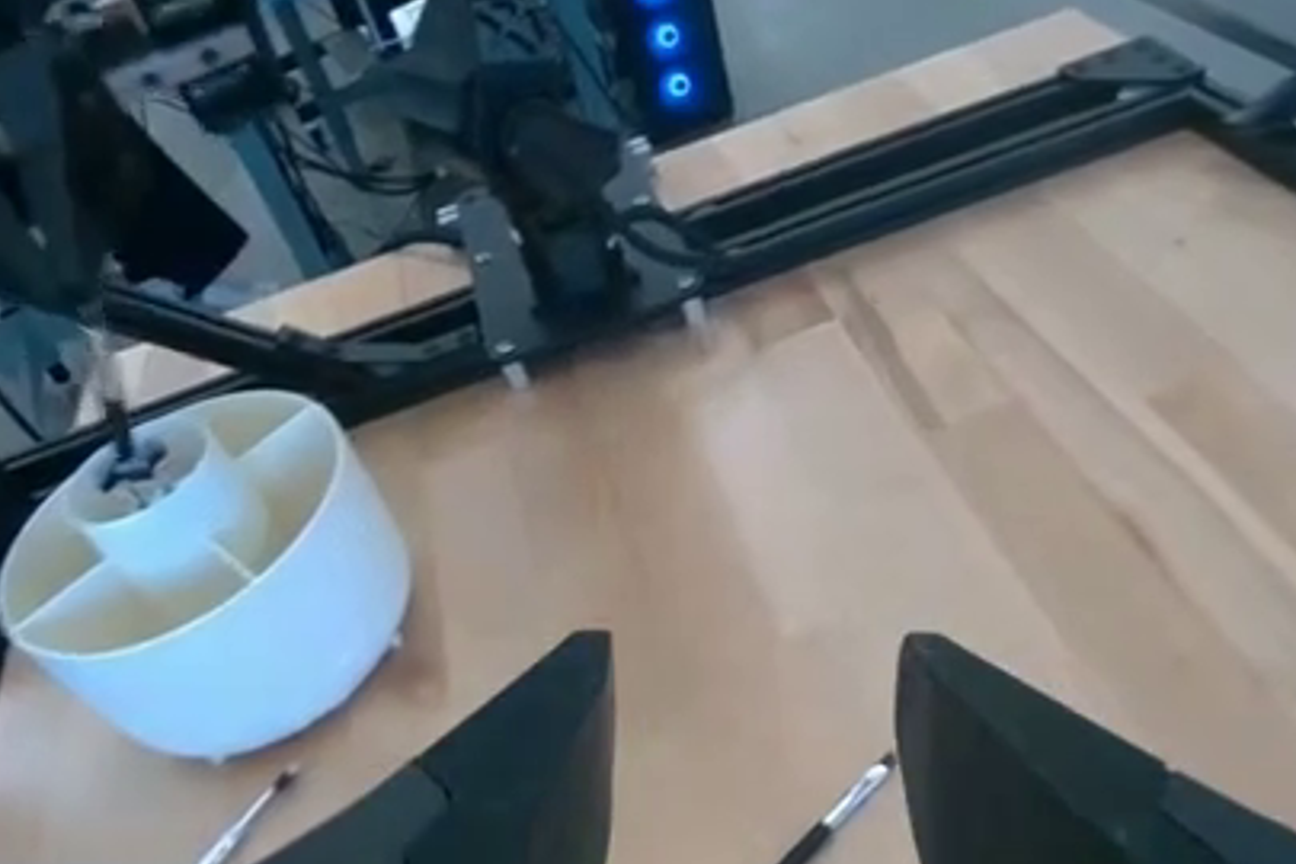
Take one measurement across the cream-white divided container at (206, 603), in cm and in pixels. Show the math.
True span ≈ 13.9 cm
Opposite edges: (54, 680), (373, 484)
Apparent span = √((373 - 54)² + (680 - 484)²) = 374 px
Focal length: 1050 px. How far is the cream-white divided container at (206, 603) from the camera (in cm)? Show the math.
Distance = focal length × true span / apparent span = 1050 × 13.9 / 374 = 39.0 cm
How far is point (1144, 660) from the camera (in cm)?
37.5
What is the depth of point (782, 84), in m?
2.627
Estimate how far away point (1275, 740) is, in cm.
34.3
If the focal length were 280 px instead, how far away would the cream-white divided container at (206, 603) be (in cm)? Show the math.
Distance = focal length × true span / apparent span = 280 × 13.9 / 374 = 10.4 cm
